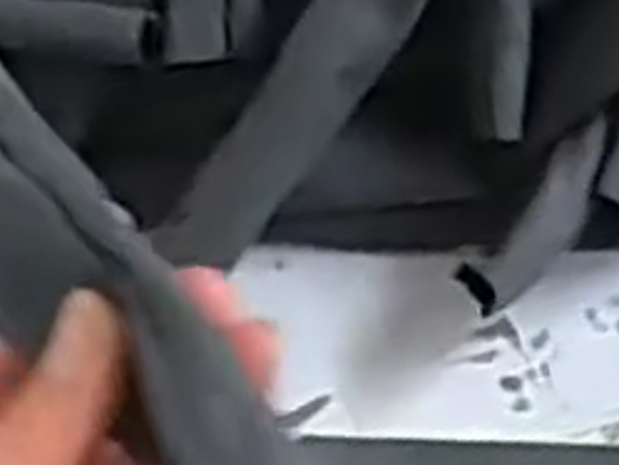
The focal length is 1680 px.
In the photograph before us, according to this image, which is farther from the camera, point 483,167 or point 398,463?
point 483,167

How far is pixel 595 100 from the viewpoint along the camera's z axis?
0.48 meters

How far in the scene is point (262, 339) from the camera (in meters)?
0.33

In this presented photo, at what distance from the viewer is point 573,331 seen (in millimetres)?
497

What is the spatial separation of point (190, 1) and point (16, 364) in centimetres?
18.9

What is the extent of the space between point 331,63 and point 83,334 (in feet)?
0.57

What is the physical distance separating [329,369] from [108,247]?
18.0 centimetres

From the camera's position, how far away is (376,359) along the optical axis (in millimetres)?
500

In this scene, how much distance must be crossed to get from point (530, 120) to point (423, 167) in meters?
0.04

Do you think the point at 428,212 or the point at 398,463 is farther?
the point at 428,212

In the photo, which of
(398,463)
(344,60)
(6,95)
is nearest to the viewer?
(6,95)

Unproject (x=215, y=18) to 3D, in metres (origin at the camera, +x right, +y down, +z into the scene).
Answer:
(-0.028, -0.064, 0.508)

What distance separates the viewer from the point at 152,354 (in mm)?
318

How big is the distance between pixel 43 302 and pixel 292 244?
19.3cm

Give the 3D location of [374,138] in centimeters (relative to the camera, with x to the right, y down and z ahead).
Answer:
(1.9, -2.8, 50.3)

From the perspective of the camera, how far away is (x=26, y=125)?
1.181 feet

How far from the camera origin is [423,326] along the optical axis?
0.51 m

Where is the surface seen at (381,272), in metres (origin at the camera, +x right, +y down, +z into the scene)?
(0.022, 0.012, 0.520)

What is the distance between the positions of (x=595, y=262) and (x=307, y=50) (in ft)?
0.36

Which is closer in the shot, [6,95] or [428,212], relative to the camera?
[6,95]

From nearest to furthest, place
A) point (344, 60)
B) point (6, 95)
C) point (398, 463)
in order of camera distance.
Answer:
1. point (6, 95)
2. point (398, 463)
3. point (344, 60)

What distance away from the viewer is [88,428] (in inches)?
12.82

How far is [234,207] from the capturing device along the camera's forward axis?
0.49 m
